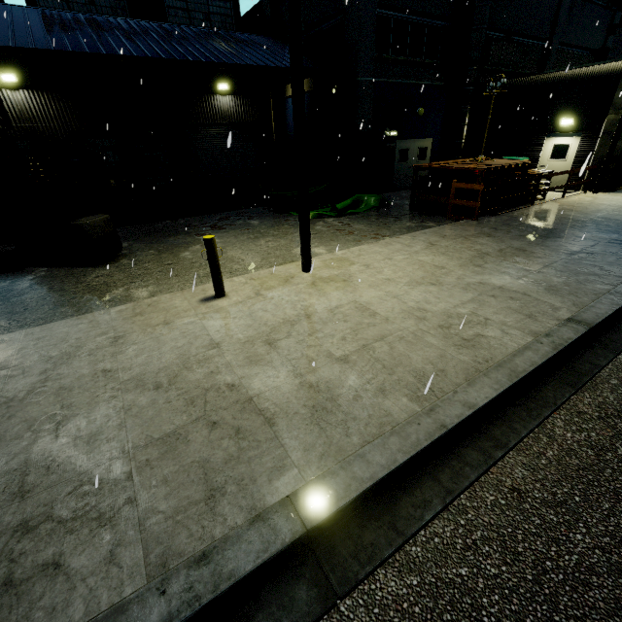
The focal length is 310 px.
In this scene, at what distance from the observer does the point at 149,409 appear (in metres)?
3.59

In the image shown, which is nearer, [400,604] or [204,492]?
[400,604]

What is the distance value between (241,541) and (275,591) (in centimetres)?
40

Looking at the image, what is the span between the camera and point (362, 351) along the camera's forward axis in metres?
4.40

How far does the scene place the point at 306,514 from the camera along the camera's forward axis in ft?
8.16

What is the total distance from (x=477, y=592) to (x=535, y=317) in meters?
4.15

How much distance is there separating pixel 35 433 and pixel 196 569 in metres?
2.49

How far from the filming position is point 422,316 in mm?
5180

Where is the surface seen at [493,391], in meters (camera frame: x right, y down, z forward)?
(2.10, 0.93, 3.59)

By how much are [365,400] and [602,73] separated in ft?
62.0

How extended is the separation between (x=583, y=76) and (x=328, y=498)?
66.4ft

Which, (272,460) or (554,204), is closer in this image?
(272,460)

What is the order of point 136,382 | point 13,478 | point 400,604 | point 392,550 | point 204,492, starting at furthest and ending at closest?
point 136,382
point 13,478
point 204,492
point 392,550
point 400,604

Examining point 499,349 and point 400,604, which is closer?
point 400,604

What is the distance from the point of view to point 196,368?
420 centimetres

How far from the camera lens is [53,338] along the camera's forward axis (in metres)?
5.03

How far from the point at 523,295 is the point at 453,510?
14.5ft

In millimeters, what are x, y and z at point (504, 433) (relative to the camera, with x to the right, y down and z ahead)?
(2079, 1318, 3334)

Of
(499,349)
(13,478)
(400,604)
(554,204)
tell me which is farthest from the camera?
(554,204)

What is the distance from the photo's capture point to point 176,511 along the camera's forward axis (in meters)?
2.57

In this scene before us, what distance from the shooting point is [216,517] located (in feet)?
8.27

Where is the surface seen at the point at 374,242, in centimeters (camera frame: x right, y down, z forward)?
(182, -196, 891)

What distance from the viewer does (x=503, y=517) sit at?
105 inches
